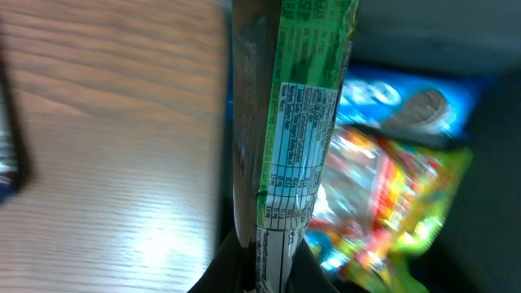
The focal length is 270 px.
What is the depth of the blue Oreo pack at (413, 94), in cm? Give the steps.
Real size ≈ 3.8 cm
Edges: (410, 129), (415, 75)
Size in pixels = √((415 - 410)² + (129 - 75)²) = 54 px
Depth = focal length · real size / size in pixels = 270 · 3.8 / 54 = 19.0 cm
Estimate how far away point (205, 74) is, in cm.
21.2
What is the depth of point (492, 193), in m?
0.183
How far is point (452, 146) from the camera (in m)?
0.192
